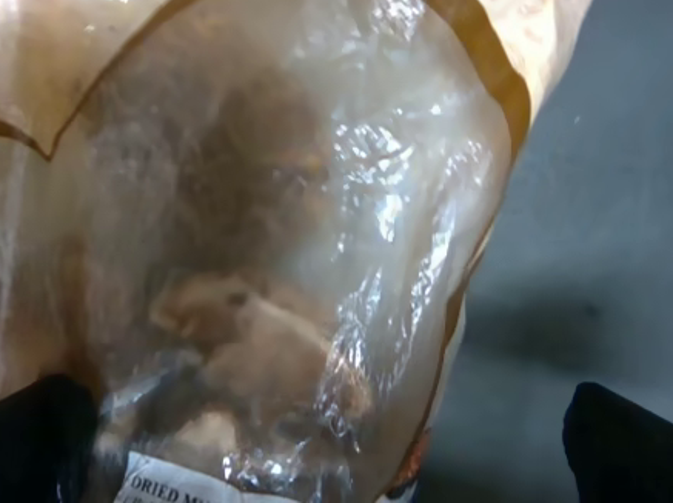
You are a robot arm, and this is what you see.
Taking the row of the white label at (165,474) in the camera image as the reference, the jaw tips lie above it.
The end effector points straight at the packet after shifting 2.0 cm to the left and 4.7 cm up.
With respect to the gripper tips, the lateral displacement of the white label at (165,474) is 2.7 cm to the left.
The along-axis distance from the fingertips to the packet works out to 2.5 cm.
